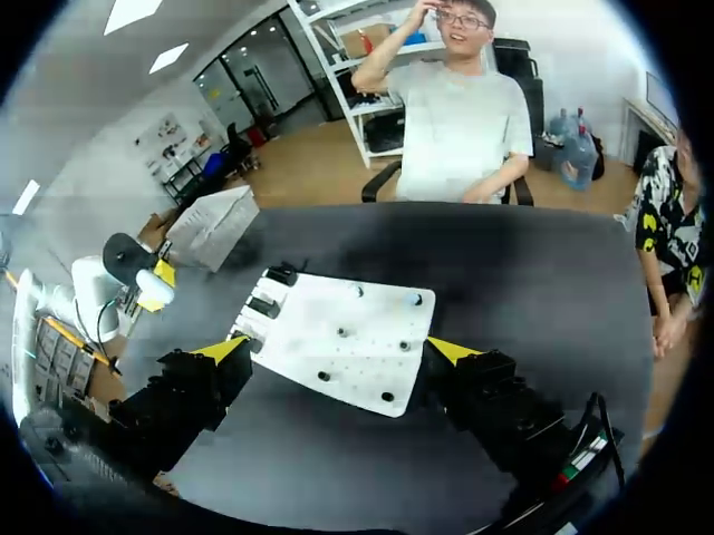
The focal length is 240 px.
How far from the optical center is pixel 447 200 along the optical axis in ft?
2.235

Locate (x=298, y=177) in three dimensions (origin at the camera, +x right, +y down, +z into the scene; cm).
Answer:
(-49.8, -89.7, 243.4)

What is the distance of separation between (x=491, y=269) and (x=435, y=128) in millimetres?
585

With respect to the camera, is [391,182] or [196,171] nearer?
[391,182]

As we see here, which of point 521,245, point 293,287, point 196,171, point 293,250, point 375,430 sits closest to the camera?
point 375,430

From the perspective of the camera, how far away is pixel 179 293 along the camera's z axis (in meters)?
0.518

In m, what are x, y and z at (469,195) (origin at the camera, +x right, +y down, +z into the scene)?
(0.387, -0.201, 0.643)

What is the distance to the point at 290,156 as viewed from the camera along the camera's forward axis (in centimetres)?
301.5

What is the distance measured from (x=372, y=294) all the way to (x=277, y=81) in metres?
4.385

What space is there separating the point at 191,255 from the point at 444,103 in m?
0.818

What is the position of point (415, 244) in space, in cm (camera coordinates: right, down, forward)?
(10.7, -2.3, 34.5)

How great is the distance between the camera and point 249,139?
3.851m

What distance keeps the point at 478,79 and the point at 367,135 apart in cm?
146.7

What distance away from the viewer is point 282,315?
340mm

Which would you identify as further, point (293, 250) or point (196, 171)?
point (196, 171)

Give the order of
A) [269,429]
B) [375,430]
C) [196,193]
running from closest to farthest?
[375,430]
[269,429]
[196,193]

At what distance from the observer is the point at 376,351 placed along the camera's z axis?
258 millimetres

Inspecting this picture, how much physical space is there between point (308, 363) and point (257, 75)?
4616 mm

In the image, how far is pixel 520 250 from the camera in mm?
266

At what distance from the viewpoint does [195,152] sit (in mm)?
3489

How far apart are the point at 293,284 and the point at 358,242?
0.127m

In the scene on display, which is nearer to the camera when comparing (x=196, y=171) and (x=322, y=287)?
(x=322, y=287)

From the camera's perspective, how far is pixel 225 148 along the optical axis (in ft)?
11.364
